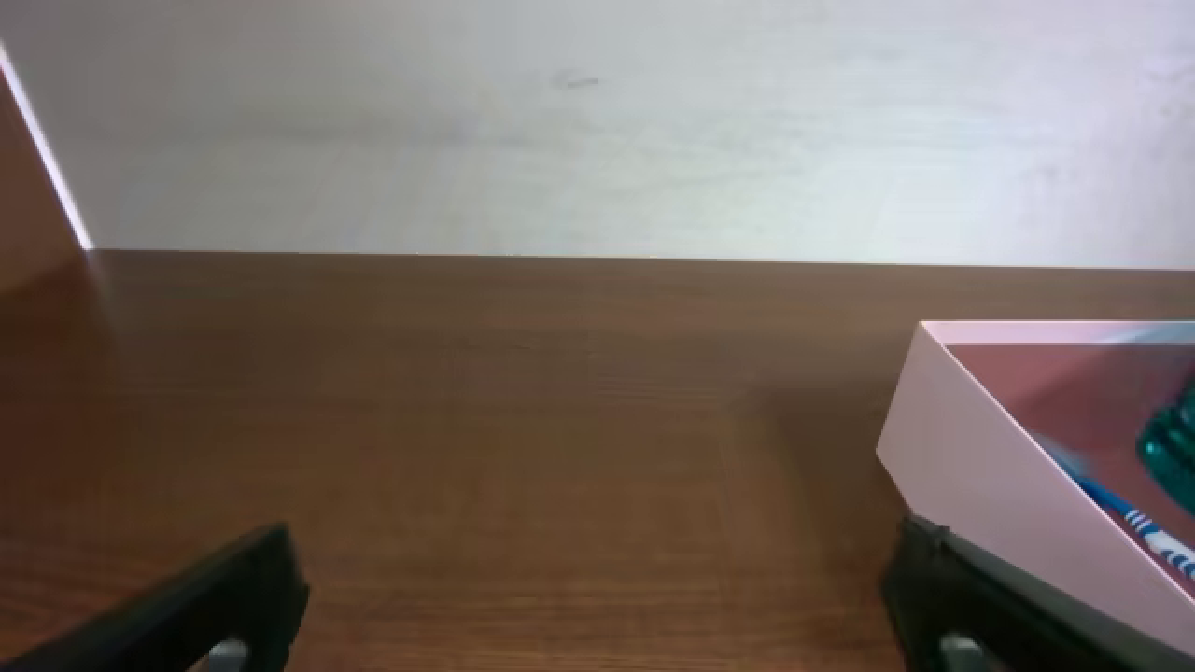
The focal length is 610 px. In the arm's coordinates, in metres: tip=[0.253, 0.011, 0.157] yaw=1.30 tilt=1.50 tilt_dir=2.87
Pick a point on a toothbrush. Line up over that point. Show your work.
Toothbrush: at (1164, 542)
Going straight down, the gripper lands: below the image
Offset right in the image ≈ 0.283 m
Offset up in the image ≈ 0.141 m
Image right, in the arm's axes = (cos(yaw), sin(yaw)) = (cos(1.30), sin(1.30)) = (0.267, 0.964)
Image up, in the arm's axes = (-sin(yaw), cos(yaw)) = (-0.964, 0.267)
Move = offset right × image right + offset up × image up = 0.283 × (0.267, 0.964) + 0.141 × (-0.964, 0.267) = (-0.060, 0.310) m
Target = tip + move = (0.253, 0.011) + (-0.060, 0.310) = (0.193, 0.321) m
Length of the move = √((-0.060)² + 0.310²) = 0.316 m
Lined up already (within 0.02 m)? 0.316 ≥ 0.02, so no
